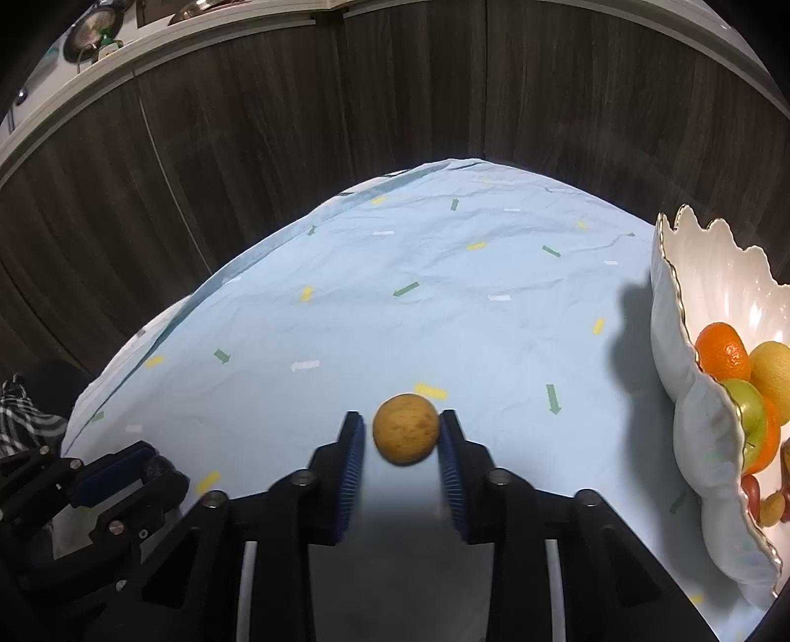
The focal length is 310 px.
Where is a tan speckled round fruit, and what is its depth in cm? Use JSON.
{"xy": [405, 435], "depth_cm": 10.5}
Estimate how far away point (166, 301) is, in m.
0.526
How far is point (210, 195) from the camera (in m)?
0.485
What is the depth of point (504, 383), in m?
0.136
